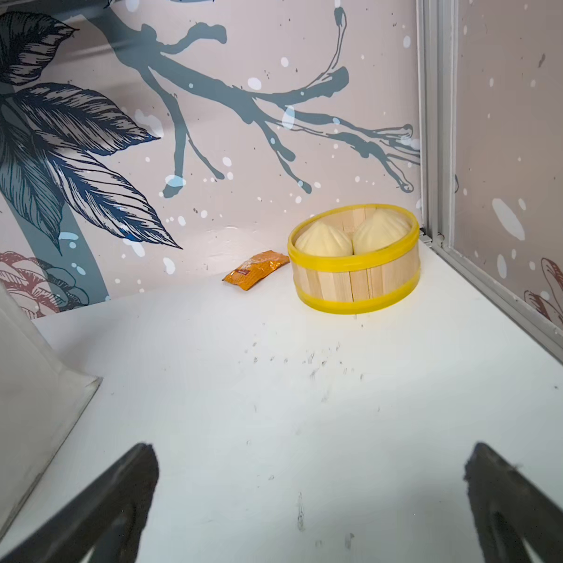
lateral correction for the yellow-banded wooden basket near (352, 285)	right
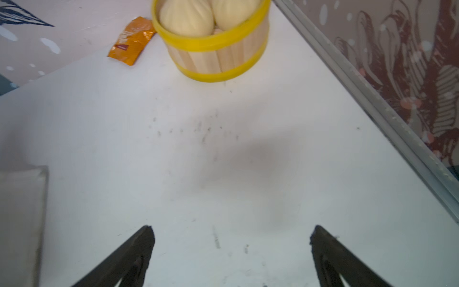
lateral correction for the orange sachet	left
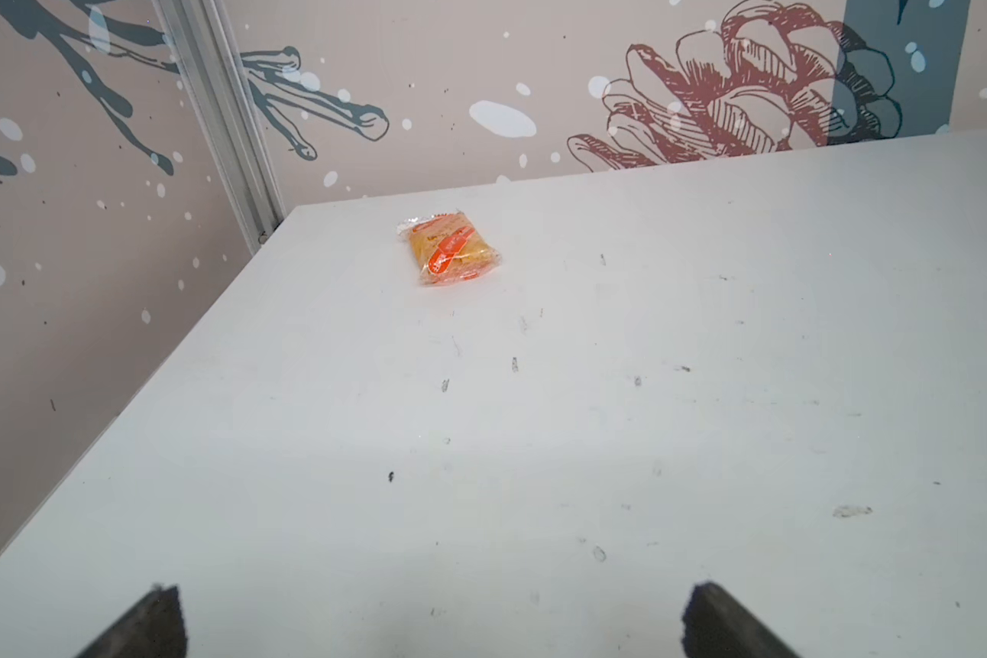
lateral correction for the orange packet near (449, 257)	right
